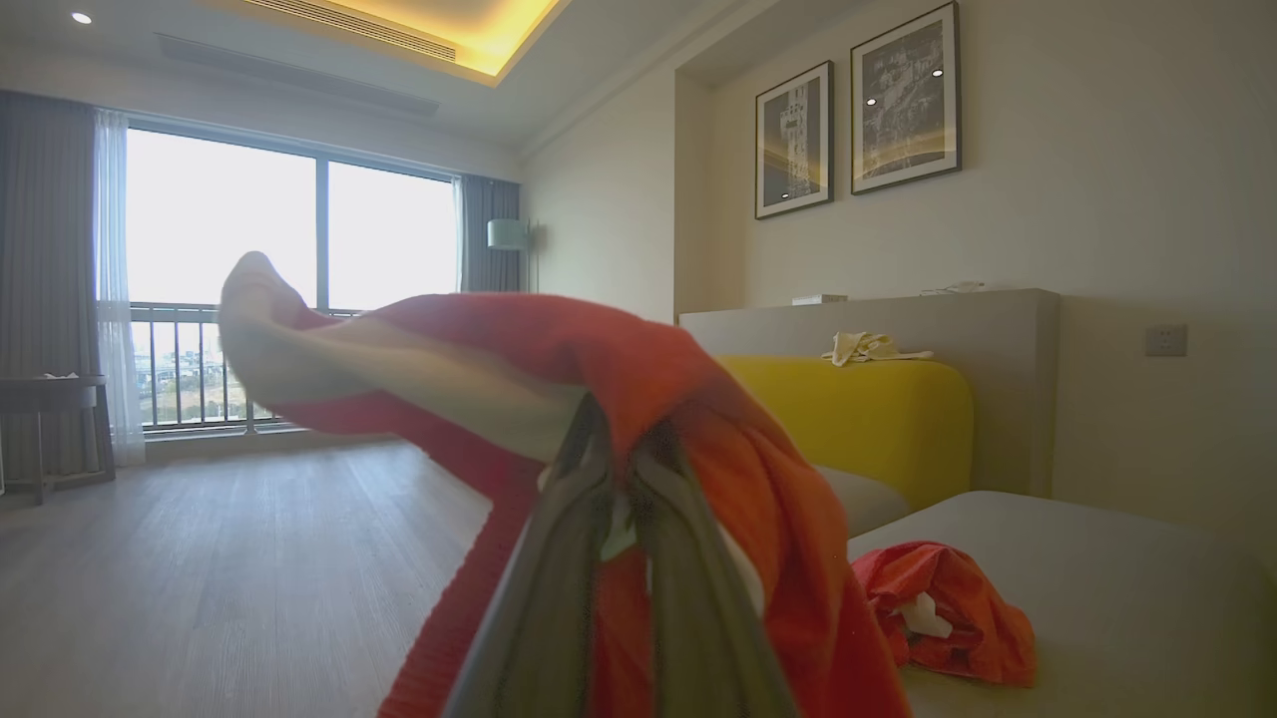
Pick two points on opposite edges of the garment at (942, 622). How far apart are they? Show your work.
True size ≈ 12.4 cm
Edge pixels: (934, 669), (957, 550)
Apparent size = sqrt((957 - 934)^2 + (669 - 550)^2) = 121 px
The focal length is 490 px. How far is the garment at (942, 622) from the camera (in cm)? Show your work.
Depth = focal length * true size / apparent size = 490 * 12.4 / 121 = 50.2 cm
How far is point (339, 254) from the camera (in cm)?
329.3
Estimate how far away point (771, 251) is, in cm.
239.7
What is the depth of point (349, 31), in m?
2.519
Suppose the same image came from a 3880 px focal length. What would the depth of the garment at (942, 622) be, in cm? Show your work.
Depth = focal length * true size / apparent size = 3880 * 12.4 / 121 = 397.6 cm
